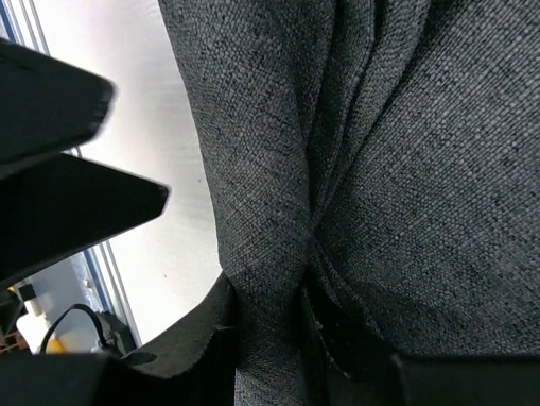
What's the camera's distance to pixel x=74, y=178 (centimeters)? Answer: 16 centimeters
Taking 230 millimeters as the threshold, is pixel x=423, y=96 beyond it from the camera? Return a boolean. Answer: False
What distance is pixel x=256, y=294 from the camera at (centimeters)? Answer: 12 centimeters
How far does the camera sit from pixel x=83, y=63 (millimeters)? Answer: 246 millimeters
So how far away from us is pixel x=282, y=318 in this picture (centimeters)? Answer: 12 centimeters
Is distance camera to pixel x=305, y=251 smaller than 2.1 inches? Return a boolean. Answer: False
